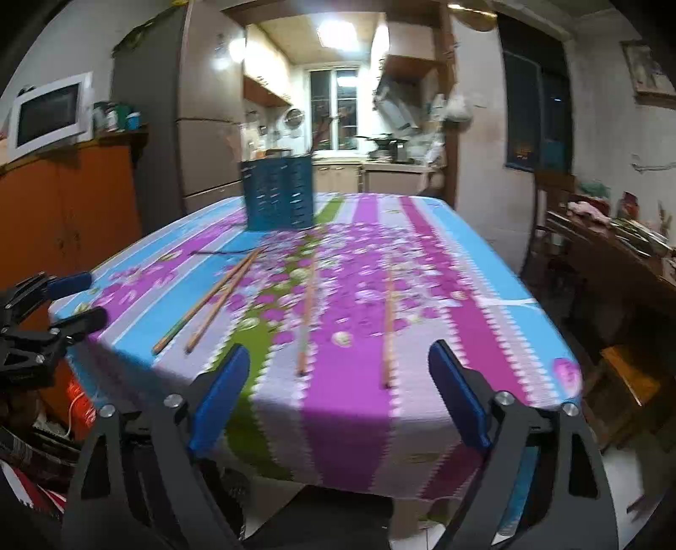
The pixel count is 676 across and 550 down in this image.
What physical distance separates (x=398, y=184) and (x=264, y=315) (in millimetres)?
1741

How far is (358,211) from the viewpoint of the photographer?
0.610 m

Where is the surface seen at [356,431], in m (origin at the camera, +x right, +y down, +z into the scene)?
(0.011, 0.100, 0.151)

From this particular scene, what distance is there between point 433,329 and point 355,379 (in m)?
0.091

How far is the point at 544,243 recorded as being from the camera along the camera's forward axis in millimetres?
1469

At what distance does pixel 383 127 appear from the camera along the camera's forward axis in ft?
10.255

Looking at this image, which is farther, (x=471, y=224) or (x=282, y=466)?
(x=471, y=224)

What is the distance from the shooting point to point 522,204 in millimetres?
1469

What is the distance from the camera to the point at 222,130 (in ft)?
3.583

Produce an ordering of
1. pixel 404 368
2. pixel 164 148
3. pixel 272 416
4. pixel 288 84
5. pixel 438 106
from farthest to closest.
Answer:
pixel 288 84 → pixel 438 106 → pixel 164 148 → pixel 404 368 → pixel 272 416

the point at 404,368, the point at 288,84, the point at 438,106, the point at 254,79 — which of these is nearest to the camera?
the point at 404,368

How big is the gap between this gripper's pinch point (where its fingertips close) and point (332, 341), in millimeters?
87

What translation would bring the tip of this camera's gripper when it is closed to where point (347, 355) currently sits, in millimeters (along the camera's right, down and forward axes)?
(5, 23, 71)

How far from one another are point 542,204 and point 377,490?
2025mm

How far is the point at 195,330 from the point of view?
223mm

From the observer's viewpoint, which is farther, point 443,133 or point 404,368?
point 443,133

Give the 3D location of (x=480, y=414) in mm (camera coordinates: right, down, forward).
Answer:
(43, 41, 63)

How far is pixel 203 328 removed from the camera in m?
0.223

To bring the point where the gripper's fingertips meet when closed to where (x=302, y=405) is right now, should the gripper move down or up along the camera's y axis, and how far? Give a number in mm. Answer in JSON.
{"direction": "down", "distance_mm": 46}

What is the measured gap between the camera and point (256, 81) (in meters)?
1.768

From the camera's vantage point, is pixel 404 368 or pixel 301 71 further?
pixel 301 71

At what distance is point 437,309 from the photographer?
0.250 m

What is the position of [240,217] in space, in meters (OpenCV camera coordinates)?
(-0.251, -0.159, 0.611)

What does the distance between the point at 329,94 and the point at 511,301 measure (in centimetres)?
389.0

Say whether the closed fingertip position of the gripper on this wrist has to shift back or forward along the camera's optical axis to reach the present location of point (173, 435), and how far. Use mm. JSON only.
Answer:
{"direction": "back", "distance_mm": 79}

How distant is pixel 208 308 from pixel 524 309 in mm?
353

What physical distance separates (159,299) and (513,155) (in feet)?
6.574
